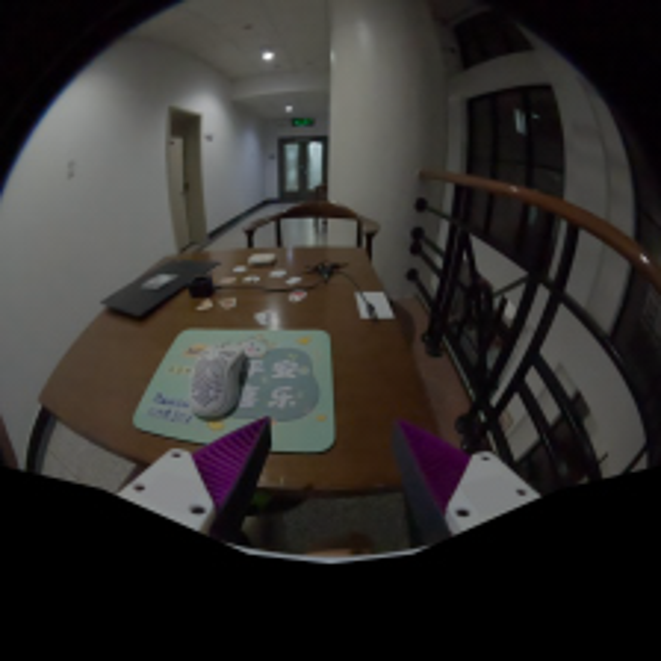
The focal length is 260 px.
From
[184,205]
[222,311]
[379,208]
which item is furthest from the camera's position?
[184,205]

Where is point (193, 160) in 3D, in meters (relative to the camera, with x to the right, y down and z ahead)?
(-1.971, -2.412, 2.682)

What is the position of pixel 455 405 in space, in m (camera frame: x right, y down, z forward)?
(0.549, 0.335, 1.008)

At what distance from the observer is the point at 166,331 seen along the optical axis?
0.407 metres

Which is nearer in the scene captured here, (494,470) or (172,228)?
(494,470)

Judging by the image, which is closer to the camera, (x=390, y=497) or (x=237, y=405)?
(x=237, y=405)

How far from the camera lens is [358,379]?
0.334m

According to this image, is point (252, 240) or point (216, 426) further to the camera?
point (252, 240)

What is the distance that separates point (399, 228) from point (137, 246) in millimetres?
2427

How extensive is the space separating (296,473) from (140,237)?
110.02 inches

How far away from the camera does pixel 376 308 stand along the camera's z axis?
19.09 inches

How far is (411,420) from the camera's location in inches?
10.96

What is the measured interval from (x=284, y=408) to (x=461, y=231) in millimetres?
1029

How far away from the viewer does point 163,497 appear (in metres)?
0.061

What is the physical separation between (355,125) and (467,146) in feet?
17.955

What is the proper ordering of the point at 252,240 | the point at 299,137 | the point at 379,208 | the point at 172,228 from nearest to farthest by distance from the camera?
the point at 252,240
the point at 379,208
the point at 172,228
the point at 299,137

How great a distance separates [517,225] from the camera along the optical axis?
337.9 cm

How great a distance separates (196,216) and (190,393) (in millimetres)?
3902

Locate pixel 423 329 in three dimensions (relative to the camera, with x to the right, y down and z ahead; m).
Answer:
(0.554, -0.003, 1.486)

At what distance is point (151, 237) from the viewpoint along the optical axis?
215.8 cm

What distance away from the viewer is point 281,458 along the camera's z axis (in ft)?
0.776

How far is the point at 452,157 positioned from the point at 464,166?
387mm

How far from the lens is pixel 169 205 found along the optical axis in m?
2.358
